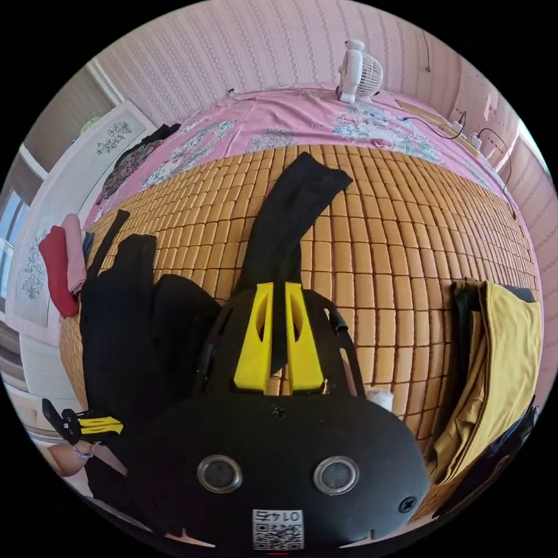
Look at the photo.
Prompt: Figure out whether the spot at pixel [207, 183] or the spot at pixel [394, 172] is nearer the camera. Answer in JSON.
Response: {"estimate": "spot at pixel [394, 172]"}

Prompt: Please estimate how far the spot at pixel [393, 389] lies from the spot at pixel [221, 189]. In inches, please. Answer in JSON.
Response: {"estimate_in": 14.3}

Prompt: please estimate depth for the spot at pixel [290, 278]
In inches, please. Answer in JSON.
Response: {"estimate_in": 6.8}

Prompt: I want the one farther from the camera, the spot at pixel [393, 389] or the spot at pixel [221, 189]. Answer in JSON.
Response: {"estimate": "spot at pixel [221, 189]"}

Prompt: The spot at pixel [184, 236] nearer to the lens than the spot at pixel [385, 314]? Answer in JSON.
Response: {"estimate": false}

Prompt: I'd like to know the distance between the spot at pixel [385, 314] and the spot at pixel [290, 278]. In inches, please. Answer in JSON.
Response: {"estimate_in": 4.2}

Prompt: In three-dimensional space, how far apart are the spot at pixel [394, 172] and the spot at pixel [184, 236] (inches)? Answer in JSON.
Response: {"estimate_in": 14.1}

